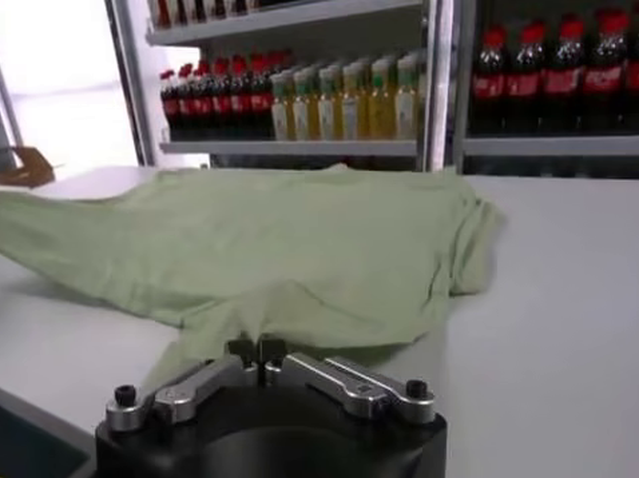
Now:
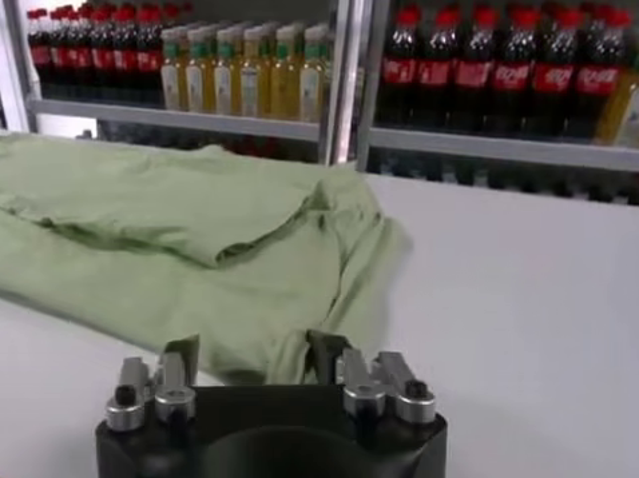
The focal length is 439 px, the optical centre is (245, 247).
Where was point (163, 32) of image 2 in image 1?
[272, 77]
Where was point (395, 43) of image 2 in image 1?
[482, 62]
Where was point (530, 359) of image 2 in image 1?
[595, 279]
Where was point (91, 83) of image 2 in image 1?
[212, 125]
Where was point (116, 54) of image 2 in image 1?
[233, 99]
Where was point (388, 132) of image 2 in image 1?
[482, 142]
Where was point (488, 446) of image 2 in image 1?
[561, 318]
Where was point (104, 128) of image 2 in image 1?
[218, 161]
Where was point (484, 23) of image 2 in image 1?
[571, 33]
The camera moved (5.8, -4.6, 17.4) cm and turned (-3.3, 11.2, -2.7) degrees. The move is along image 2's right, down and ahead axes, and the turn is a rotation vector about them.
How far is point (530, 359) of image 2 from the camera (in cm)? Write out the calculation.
Same point in image 1: (595, 279)
Lens distortion: small
With the camera's turn undone = (595, 279) rotated by (3.3, -11.2, 2.7) degrees = (470, 264)
Shift in y = 264 - 359 = -95 px
Pixels from centre = 264 - 247 = 17 px
Depth = (focal length · move down - pixels from centre · move ahead) / shift = (439 · (-4.6) - 17 · 17.4) / (-95) = (-2019.4 - 295.8) / (-95) = -2315.2 / (-95) = 24.4 cm
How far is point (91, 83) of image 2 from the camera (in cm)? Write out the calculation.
Same point in image 1: (212, 125)
Lens distortion: small
With the camera's turn undone = (212, 125) rotated by (3.3, -11.2, 2.7) degrees = (129, 89)
Shift in x = 129 - 91 = 38 px
Pixels from centre = 129 - 245 = -116 px
Depth = (focal length · move right - pixels from centre · move ahead) / shift = (439 · 5.8 - (-116) · 17.4) / 38 = (2546.2 - (-2018.4)) / 38 = 4564.6 / 38 = 120.1 cm
